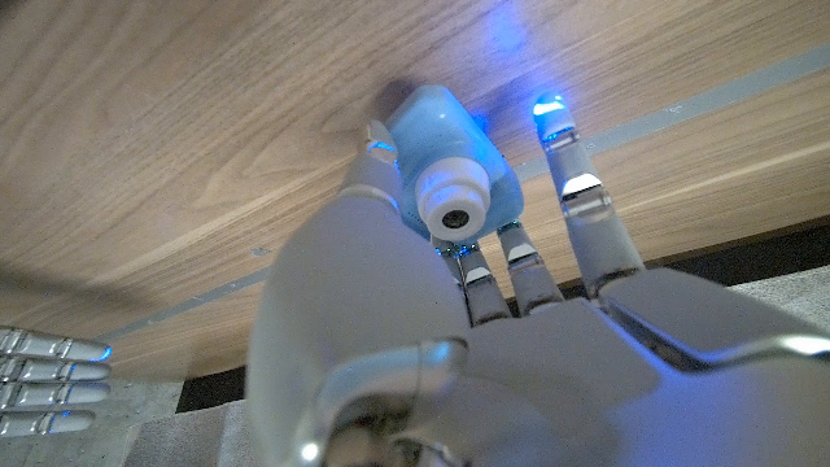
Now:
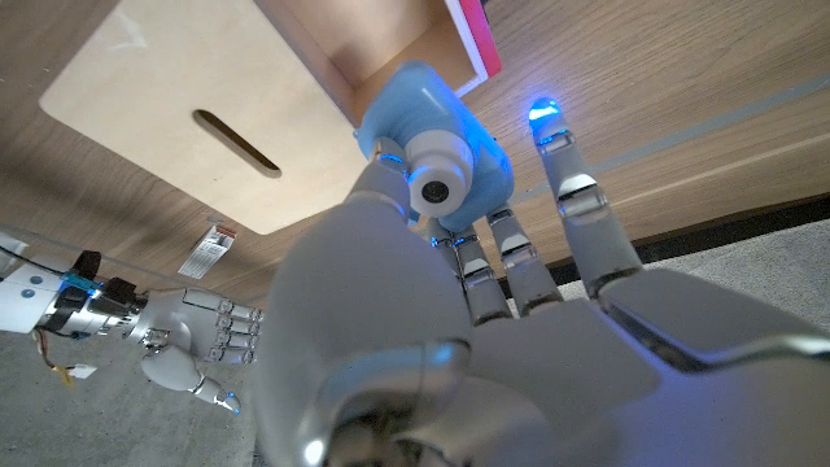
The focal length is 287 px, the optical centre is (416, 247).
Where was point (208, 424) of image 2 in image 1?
out of view
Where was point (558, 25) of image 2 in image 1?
out of view
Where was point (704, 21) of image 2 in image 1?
out of view
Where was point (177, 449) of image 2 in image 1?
out of view
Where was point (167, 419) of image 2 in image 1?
out of view
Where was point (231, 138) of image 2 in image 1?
out of view
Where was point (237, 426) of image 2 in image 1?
out of view
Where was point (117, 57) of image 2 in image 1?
out of view
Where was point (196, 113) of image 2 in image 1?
out of view
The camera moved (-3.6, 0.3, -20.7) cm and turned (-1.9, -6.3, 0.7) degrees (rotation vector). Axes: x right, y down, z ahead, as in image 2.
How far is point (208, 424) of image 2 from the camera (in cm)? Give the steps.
Match in image 1: out of view, so can't triangulate
Estimated depth ≈ 76.2 cm
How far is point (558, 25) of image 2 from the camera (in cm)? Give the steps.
Match in image 1: out of view, so can't triangulate
Estimated depth ≈ 23.7 cm
